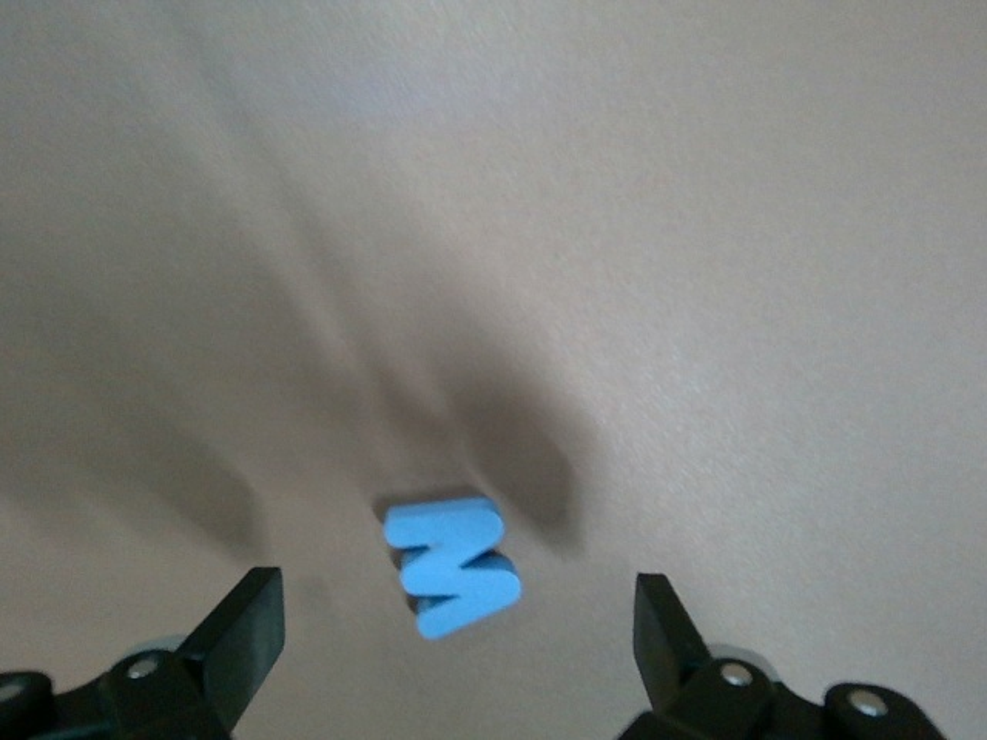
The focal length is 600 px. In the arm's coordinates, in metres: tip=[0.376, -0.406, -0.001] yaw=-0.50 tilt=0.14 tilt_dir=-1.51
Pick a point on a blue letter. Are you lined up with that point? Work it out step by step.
Blue letter: at (460, 581)
Going straight down, the gripper lands at: (460, 602)
Gap right in the image: about 0.000 m
Gap up in the image: about 0.007 m
Image right, in the arm's axes = (cos(yaw), sin(yaw)) = (cos(-0.50), sin(-0.50)) = (0.878, -0.479)
Image up, in the arm's axes = (-sin(yaw), cos(yaw)) = (0.479, 0.878)
Move = gap right * image right + gap up * image up = 0.000 * (0.878, -0.479) + 0.007 * (0.479, 0.878) = (0.003, 0.006) m
Target = tip + move = (0.376, -0.406) + (0.003, 0.006) = (0.379, -0.400) m
Length of the move = sqrt(0.003^2 + 0.006^2) = 0.007 m
Lined up (within 0.02 m)? 0.007 < 0.02, so yes
